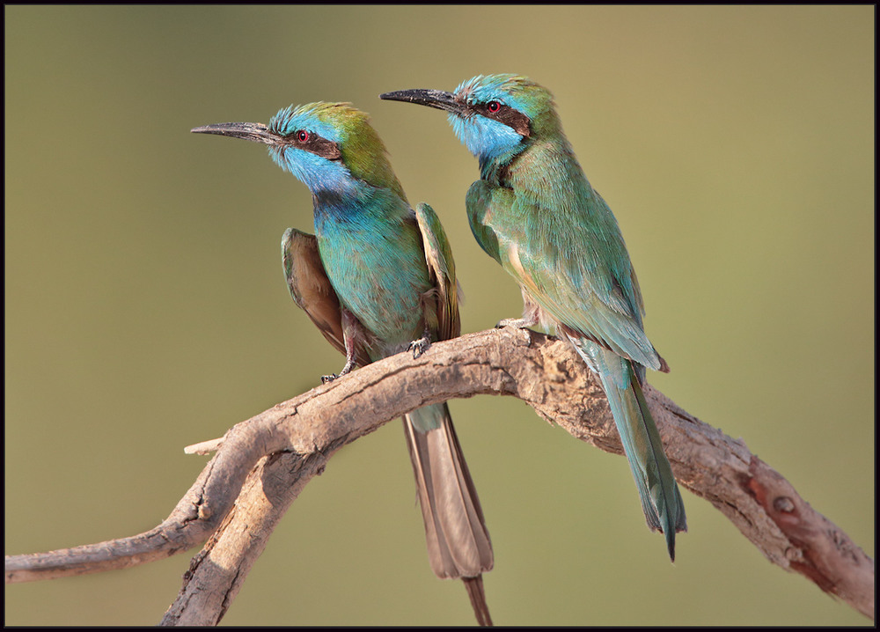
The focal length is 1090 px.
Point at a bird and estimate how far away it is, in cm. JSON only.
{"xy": [377, 298], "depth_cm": 33.2}
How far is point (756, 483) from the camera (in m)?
0.319
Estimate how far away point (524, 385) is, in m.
0.308
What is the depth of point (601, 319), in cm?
30.4
